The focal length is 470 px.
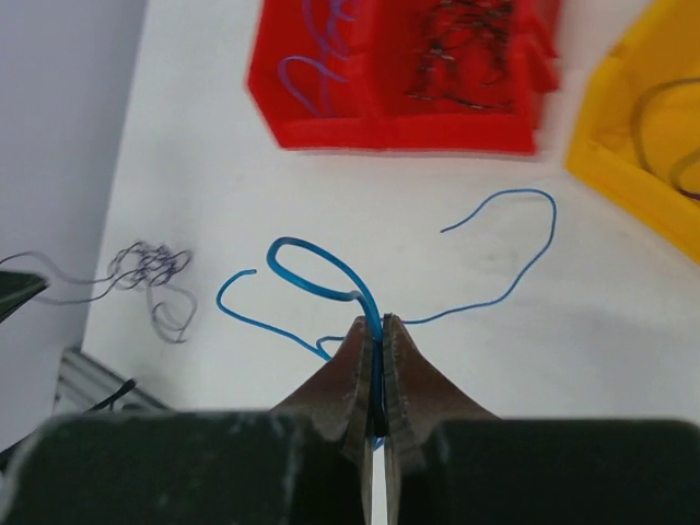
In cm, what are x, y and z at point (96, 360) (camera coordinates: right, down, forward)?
(-35.6, 13.7, 68.0)

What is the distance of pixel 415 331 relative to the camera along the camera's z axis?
36.5cm

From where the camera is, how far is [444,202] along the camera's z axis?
0.362 metres

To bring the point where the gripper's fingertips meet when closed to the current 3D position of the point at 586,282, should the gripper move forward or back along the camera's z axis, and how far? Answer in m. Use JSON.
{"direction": "forward", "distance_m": 0.142}

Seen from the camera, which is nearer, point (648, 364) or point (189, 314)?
point (648, 364)

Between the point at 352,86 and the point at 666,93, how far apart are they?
0.660 feet

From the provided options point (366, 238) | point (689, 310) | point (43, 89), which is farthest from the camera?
point (43, 89)

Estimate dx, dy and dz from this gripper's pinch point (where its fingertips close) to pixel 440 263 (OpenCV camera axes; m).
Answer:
(0.061, -0.018, 0.209)

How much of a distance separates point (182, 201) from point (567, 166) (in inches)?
18.02

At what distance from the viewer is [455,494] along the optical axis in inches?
1.11

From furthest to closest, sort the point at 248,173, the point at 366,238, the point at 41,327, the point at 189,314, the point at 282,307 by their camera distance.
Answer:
the point at 41,327 → the point at 189,314 → the point at 248,173 → the point at 282,307 → the point at 366,238

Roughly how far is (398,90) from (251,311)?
0.264 m

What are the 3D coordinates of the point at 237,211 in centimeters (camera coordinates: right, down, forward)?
(-12.2, -5.6, 51.8)

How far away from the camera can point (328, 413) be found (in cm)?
7.3

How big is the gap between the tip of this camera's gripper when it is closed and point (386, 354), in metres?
0.045

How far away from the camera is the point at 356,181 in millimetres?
419

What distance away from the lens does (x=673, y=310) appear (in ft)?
0.853

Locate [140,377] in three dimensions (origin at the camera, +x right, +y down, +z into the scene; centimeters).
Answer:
(-26.3, 14.4, 60.4)

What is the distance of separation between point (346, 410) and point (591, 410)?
266 millimetres

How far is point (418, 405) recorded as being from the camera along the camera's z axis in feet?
0.249

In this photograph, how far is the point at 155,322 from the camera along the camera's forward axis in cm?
59.4

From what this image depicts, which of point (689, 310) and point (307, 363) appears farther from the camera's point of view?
point (307, 363)

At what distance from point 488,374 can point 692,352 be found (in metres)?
0.125

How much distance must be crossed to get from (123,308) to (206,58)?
0.344 m

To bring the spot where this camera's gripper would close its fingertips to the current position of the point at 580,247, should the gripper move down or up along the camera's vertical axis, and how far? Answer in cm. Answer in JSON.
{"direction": "up", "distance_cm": 2.7}

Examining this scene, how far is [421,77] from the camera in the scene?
0.362 m
